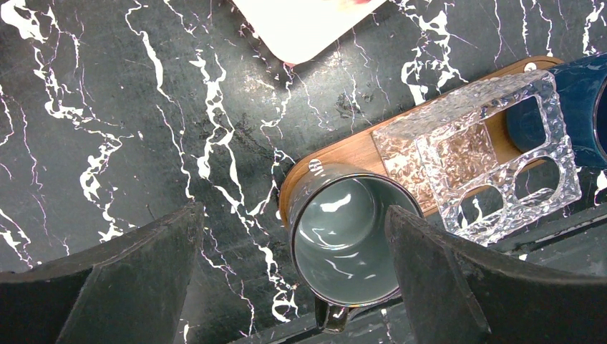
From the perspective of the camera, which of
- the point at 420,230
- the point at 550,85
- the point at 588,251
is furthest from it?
the point at 588,251

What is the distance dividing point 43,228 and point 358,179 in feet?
0.970

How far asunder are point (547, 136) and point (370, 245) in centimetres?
14.8

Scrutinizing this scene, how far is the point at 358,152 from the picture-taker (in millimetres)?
277

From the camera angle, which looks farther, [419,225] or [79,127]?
[79,127]

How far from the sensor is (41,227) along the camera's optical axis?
28.8cm

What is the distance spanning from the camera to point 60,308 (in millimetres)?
61

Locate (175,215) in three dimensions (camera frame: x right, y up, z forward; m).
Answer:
(-0.049, -0.016, 0.123)

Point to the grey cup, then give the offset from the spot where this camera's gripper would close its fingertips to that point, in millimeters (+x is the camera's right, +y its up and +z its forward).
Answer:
[343, 246], offset (44, -47, 129)

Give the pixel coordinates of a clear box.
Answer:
[479, 165]

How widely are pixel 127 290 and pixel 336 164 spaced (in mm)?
198

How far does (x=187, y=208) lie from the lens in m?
0.134

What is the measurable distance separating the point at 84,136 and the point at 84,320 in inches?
10.40

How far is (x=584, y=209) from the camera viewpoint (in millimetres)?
344

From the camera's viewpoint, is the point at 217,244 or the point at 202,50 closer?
the point at 202,50

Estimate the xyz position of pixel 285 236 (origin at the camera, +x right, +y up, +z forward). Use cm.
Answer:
(-1.3, -6.2, 31.3)

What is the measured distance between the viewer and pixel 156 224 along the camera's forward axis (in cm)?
11.3

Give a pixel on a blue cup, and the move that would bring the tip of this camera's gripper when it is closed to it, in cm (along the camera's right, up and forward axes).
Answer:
(572, 99), offset (19.6, 7.1, 6.6)

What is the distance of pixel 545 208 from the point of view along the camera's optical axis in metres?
0.219

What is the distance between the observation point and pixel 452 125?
0.197m
